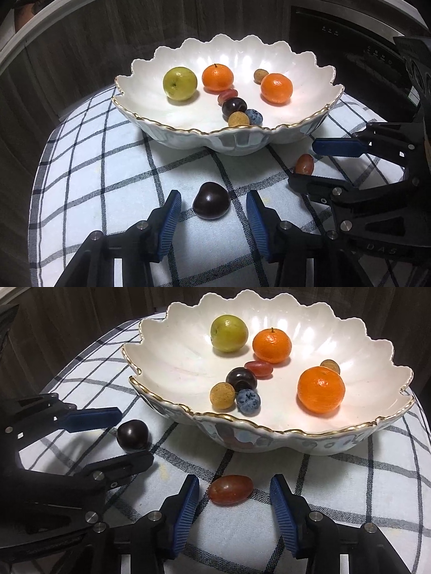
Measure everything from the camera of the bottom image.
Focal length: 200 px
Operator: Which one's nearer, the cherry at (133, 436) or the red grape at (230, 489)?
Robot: the red grape
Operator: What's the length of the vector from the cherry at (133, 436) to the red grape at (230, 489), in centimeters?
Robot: 8.7cm
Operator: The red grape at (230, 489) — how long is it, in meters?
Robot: 0.031m
